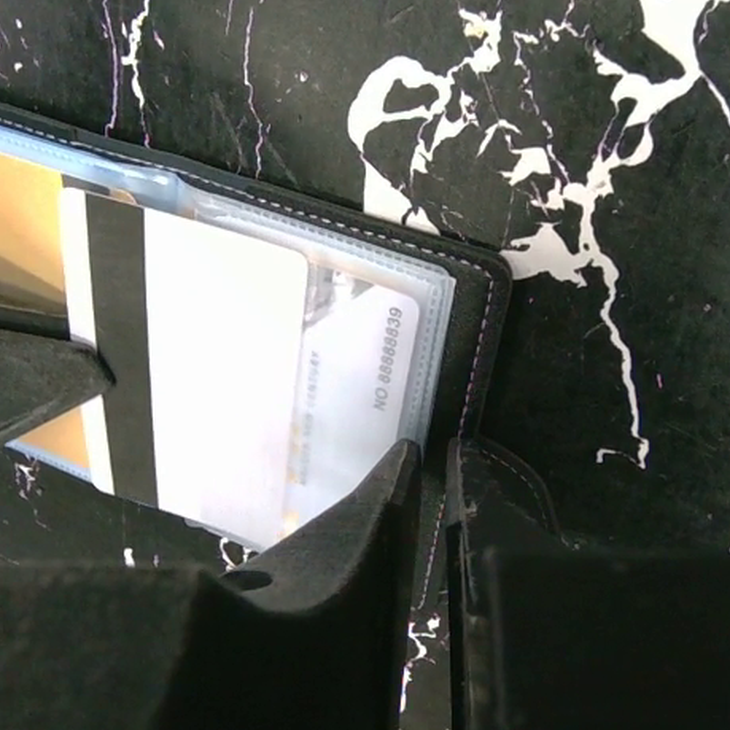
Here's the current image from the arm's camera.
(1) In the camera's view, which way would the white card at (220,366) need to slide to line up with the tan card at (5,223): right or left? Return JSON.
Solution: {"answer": "left"}
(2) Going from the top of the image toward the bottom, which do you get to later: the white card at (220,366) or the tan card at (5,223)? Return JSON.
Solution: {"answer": "the white card"}
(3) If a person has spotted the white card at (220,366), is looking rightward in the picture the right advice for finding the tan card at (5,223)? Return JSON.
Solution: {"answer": "no"}
